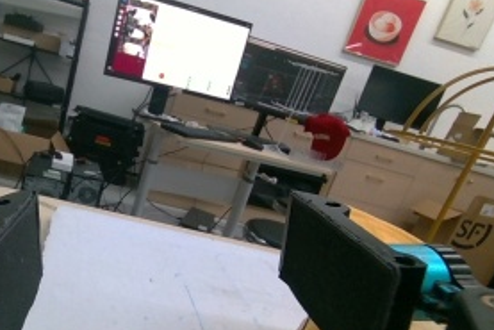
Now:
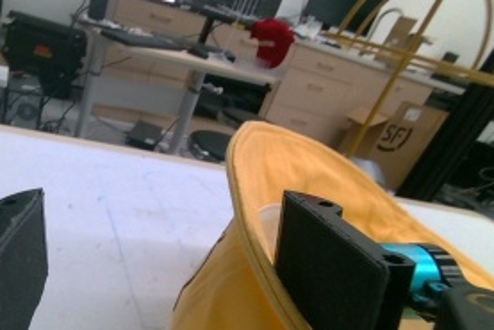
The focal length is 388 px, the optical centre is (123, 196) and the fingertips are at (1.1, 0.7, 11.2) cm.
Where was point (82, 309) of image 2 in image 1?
out of view
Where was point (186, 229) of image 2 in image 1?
[261, 309]
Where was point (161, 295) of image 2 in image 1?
out of view
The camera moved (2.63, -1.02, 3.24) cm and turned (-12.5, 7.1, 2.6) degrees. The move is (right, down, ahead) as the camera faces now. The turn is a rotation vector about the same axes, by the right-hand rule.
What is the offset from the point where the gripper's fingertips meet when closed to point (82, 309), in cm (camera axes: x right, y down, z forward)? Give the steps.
Match in image 1: out of view, so can't triangulate
Depth by eye ≈ 21.9 cm
Right of the camera = (x − centre x) × depth ÷ focal length = (82 − 123) × 21.9 ÷ 388 = -2.3 cm
Down from the camera = (y − centre y) × depth ÷ focal length = (309 − 196) × 21.9 ÷ 388 = 6.4 cm
From the fingertips = (right, down, depth) − fingertips = (-2.3, 6.4, 21.9) − (1.1, 0.7, 11.2) = (-3.4, 5.7, 10.7) cm
Between the fingers? no
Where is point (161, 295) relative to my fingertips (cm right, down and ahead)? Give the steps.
Match in image 1: out of view, so can't triangulate
Depth by eye ≈ 24.6 cm
Right of the camera = (x − centre x) × depth ÷ focal length = (161 − 123) × 24.6 ÷ 388 = 2.4 cm
Down from the camera = (y − centre y) × depth ÷ focal length = (295 − 196) × 24.6 ÷ 388 = 6.3 cm
From the fingertips = (right, down, depth) − fingertips = (2.4, 6.3, 24.6) − (1.1, 0.7, 11.2) = (1.3, 5.6, 13.4) cm
Between the fingers? no
